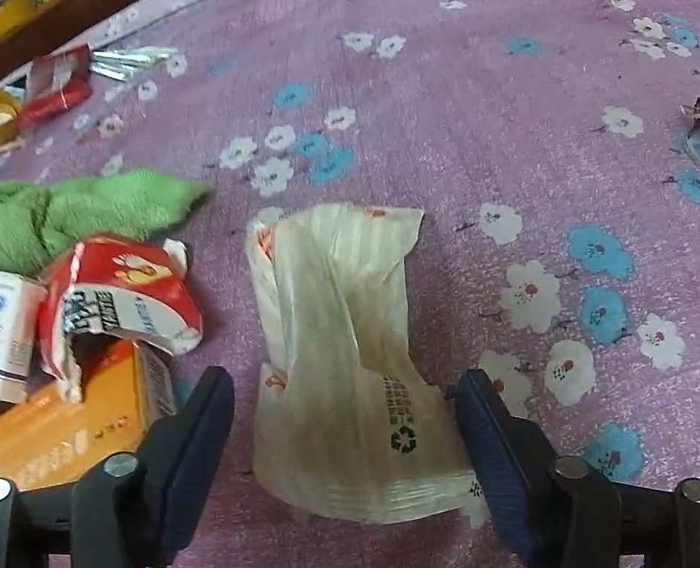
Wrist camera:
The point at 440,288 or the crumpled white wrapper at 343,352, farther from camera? point at 440,288
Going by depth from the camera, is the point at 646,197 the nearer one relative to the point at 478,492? no
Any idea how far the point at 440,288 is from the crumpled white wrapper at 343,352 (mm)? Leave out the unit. 55
